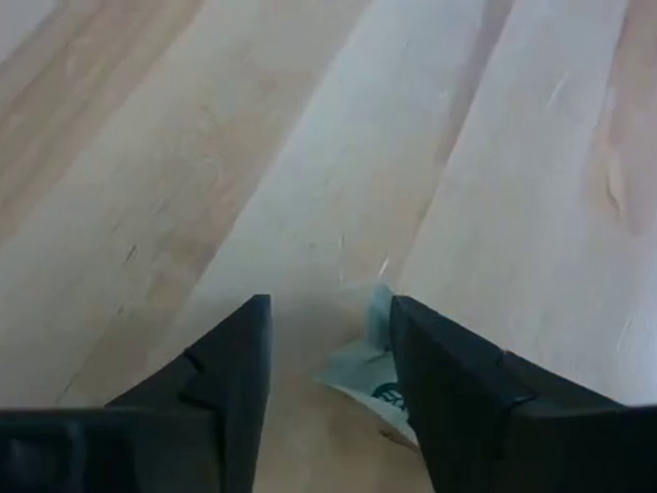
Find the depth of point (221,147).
4.6 in
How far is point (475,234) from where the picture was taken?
5.1 in
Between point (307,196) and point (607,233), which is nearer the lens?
Point (307,196)
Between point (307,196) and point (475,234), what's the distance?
1.9 in
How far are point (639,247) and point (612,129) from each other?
1.7 in
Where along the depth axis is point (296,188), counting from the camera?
4.7 in
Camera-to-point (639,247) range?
5.7 in
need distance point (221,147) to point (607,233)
4.7 in
